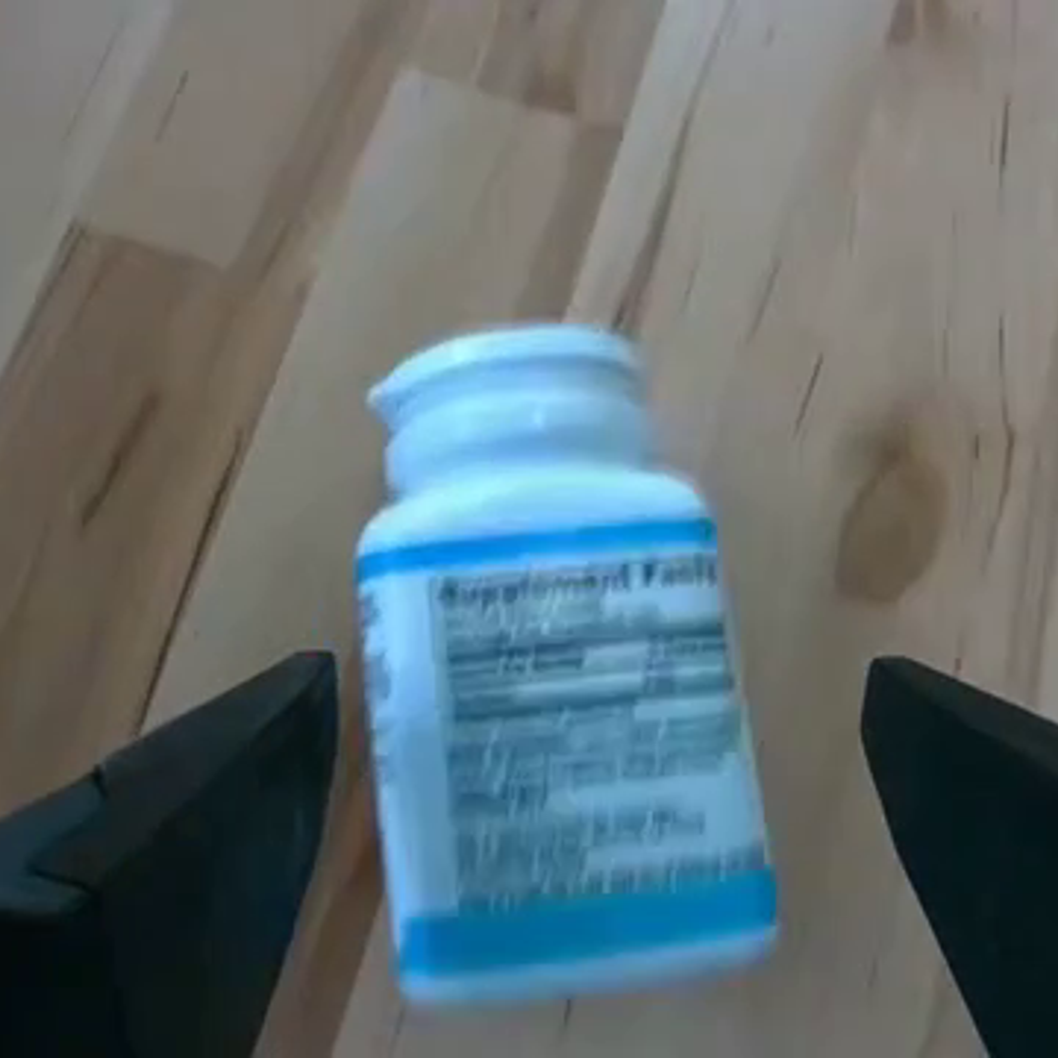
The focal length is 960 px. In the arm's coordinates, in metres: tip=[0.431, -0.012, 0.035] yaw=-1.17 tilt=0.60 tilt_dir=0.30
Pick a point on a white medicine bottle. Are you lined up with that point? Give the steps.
White medicine bottle: pixel (559, 692)
Going straight down, the gripper lands at: (614, 706)
Gap right in the picture ≈ -0.007 m
Gap up in the picture ≈ 0.002 m
Picture right, in the arm's axes = (cos(yaw), sin(yaw)) = (cos(-1.17), sin(-1.17)) = (0.390, -0.921)
Picture up, in the arm's axes = (-sin(yaw), cos(yaw)) = (0.921, 0.390)
Move = gap right × picture right + gap up × picture up = -0.007 × (0.390, -0.921) + 0.002 × (0.921, 0.390) = (-0.001, 0.007) m
Target = tip + move = (0.431, -0.012) + (-0.001, 0.007) = (0.430, -0.005) m
Length of the move = √((-0.001)² + 0.007²) = 0.007 m
Lined up (within 0.02 m)? 0.007 < 0.02, so yes
